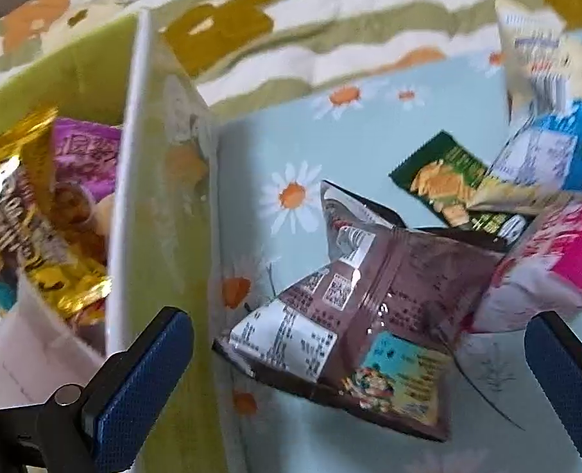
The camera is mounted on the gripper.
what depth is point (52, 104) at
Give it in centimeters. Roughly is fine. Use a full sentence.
Looking through the camera, point (52, 104) is about 26 cm away.
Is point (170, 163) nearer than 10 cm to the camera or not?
No.
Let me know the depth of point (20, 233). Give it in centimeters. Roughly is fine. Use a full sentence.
Looking through the camera, point (20, 233) is about 18 cm away.
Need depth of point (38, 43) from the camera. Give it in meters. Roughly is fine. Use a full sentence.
The camera is separated from point (38, 43) by 0.81 m.
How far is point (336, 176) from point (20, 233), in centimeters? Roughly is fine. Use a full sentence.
Going straight from point (336, 176) to point (20, 233) covers 20 cm.
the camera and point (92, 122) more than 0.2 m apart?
Yes.
